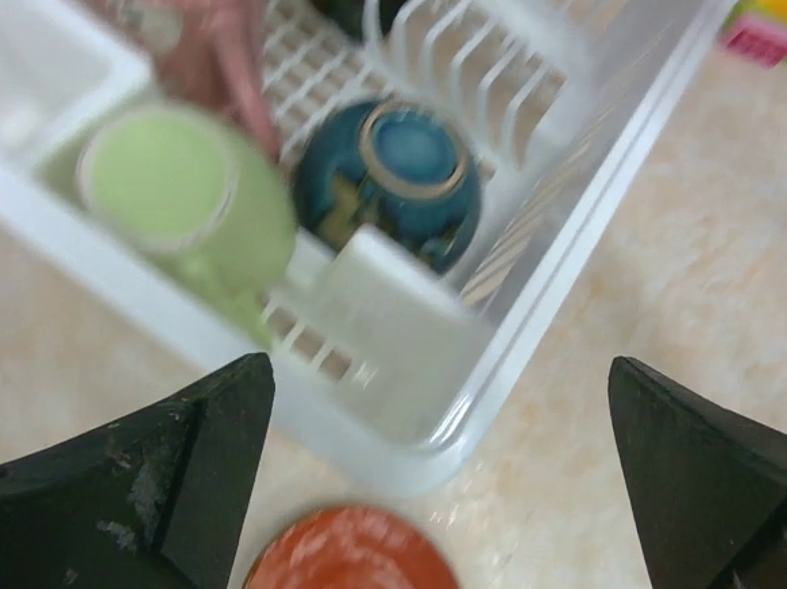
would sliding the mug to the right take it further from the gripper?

Nope

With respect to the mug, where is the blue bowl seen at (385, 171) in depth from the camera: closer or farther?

Farther

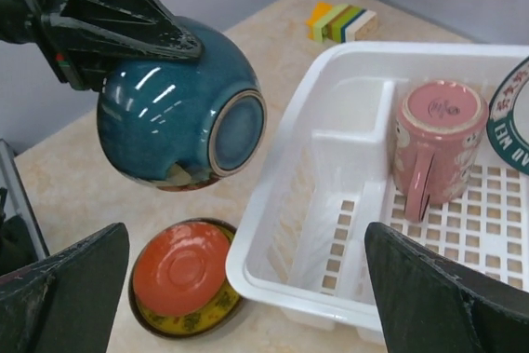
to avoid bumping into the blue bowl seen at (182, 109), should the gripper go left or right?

Right

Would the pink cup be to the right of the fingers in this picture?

Yep

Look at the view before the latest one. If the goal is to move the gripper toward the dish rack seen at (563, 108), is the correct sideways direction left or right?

Right

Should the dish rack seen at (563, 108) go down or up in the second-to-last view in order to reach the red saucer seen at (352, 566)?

Down

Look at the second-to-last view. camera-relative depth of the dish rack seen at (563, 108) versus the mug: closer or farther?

Farther

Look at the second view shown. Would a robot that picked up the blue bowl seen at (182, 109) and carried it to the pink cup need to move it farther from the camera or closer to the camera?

Farther

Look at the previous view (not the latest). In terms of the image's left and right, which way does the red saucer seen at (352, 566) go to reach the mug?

Left

